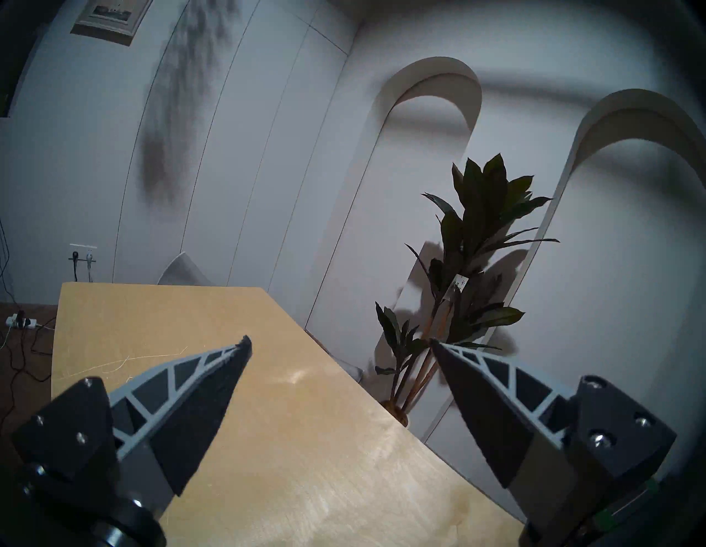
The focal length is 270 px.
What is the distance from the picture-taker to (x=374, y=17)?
1788mm

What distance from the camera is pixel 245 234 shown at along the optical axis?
2.017 metres

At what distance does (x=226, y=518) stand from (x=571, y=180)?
5.588 feet

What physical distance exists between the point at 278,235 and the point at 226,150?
773mm

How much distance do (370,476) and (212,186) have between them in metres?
1.844

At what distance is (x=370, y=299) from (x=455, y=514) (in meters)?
1.542

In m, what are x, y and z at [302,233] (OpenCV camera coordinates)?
(-0.364, -0.309, 2.158)

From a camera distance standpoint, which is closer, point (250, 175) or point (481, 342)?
point (481, 342)

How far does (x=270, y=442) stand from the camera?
41.7 cm

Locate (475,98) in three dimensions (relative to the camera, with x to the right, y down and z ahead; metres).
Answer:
(0.779, -1.059, 1.481)

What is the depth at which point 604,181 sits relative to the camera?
1040 millimetres

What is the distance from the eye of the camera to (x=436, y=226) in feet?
4.773

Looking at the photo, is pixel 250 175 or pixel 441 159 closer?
pixel 441 159

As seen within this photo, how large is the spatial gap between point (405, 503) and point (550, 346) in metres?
1.190

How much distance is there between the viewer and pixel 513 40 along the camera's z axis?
1.148 metres

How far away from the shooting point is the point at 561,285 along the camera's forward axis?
116.5cm

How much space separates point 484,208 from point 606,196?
27.46 inches

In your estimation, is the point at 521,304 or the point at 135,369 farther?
the point at 521,304

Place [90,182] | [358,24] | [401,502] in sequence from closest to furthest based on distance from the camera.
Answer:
[401,502] < [90,182] < [358,24]

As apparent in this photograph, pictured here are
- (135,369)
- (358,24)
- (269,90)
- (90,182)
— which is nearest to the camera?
(135,369)

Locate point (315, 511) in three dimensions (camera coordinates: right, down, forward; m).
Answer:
(-0.045, 0.339, 0.330)

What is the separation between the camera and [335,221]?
2051 mm

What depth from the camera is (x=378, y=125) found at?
190.4 centimetres
